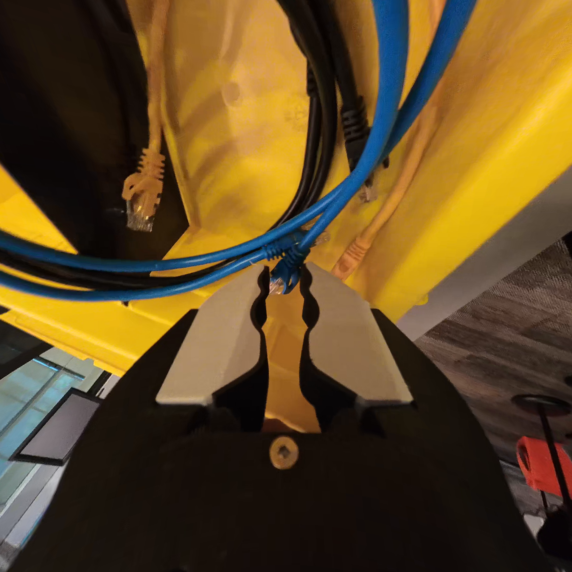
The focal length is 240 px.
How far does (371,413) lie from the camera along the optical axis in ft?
0.198

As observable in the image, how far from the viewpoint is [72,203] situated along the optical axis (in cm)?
9.9

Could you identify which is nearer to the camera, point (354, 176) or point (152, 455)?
point (152, 455)

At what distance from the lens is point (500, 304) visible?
99.1 centimetres

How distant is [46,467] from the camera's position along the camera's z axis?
11.408 ft

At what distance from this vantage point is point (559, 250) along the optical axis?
76.1cm

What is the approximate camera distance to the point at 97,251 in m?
0.116

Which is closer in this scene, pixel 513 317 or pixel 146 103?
pixel 146 103

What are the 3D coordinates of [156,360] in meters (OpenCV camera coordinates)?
(-0.039, 0.023, 0.073)

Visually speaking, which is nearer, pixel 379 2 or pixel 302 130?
pixel 379 2

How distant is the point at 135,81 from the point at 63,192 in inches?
2.35

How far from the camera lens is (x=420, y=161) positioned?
3.96 inches

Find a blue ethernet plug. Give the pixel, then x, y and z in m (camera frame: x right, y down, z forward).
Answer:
(287,272), at (0.001, -0.007, 0.127)

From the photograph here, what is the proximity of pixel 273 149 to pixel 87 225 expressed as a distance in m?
0.093

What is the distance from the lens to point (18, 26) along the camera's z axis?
71 mm

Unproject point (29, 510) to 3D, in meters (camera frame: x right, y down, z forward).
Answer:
(-3.573, 3.129, 3.341)

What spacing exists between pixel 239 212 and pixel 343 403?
131 mm

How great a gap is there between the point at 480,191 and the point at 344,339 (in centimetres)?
5.5

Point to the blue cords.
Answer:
[185,263]
